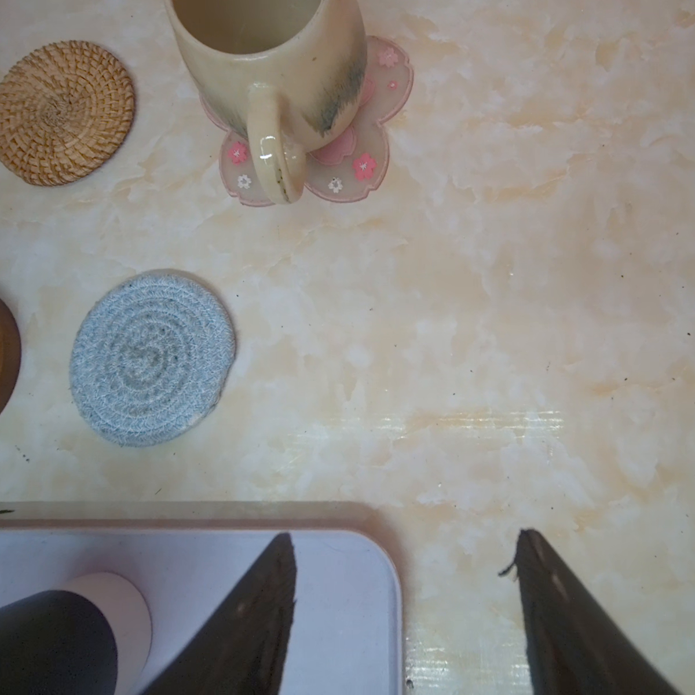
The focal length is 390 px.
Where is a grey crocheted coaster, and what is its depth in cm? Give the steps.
Location: (154, 348)
Endpoints: (78, 332), (222, 388)
Size in pixels = sqrt((222 - 78)^2 + (388 - 332)^2) = 155 px
True size: about 10.6 cm
Depth = focal length * true size / size in pixels = 390 * 10.6 / 155 = 26.7 cm
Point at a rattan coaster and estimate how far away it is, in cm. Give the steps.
Location: (61, 105)
Endpoints: (6, 167), (115, 58)
Size in pixels = sqrt((115 - 6)^2 + (167 - 58)^2) = 154 px
True size: about 10.7 cm
Depth = focal length * true size / size in pixels = 390 * 10.7 / 154 = 27.1 cm
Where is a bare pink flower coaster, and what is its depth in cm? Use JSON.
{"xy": [347, 167], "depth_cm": 27.1}
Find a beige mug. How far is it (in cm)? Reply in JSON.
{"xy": [274, 56], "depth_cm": 18.5}
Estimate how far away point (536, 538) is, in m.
0.09
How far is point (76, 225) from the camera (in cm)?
27.6
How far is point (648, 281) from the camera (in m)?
0.25
